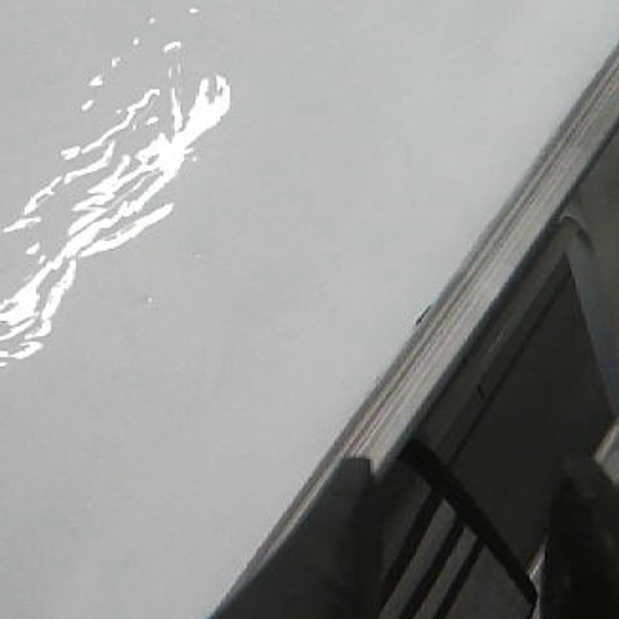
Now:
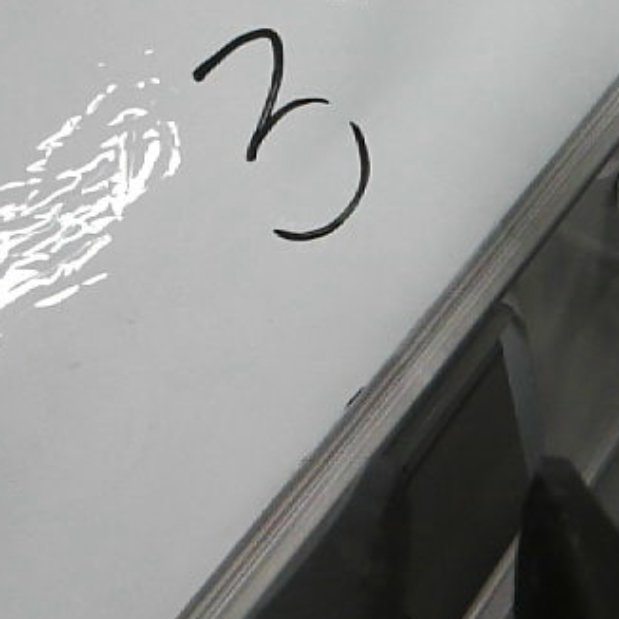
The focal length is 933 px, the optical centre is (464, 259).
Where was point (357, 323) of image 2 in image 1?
[419, 243]
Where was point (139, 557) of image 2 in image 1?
[226, 481]
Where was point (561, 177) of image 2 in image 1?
[617, 79]
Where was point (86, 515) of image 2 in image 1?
[172, 443]
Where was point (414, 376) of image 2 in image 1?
[481, 292]
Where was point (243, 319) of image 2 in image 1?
[306, 245]
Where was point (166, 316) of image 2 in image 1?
[229, 246]
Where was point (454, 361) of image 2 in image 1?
[520, 275]
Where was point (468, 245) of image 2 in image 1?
[525, 157]
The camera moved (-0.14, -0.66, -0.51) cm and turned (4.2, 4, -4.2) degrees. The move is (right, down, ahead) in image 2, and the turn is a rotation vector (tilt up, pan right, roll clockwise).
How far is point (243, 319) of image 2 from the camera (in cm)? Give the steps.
Same point in image 1: (306, 245)
Lens distortion: small
Corrected for the turn = (306, 245) rotated by (-4.2, -4, 4.2) degrees = (237, 300)
Shift in y = 300 - 319 = -19 px
Pixels from centre = 300 - 259 = 41 px
Depth = (focal length * move down - pixels from centre * move ahead) / shift = (933 * (-0.66) - 41 * (-0.51)) / (-19) = (-615.78 - (-20.91)) / (-19) = -594.87 / (-19) = 31.3 cm
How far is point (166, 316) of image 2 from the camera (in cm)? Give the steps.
Same point in image 1: (229, 246)
Lens distortion: small
Corrected for the turn = (229, 246) rotated by (-4.2, -4, 4.2) degrees = (157, 295)
Shift in y = 295 - 316 = -21 px
Pixels from centre = 295 - 259 = 36 px
Depth = (focal length * move down - pixels from centre * move ahead) / shift = (933 * (-0.66) - 36 * (-0.51)) / (-21) = (-615.78 - (-18.36)) / (-21) = -597.42 / (-21) = 28.4 cm
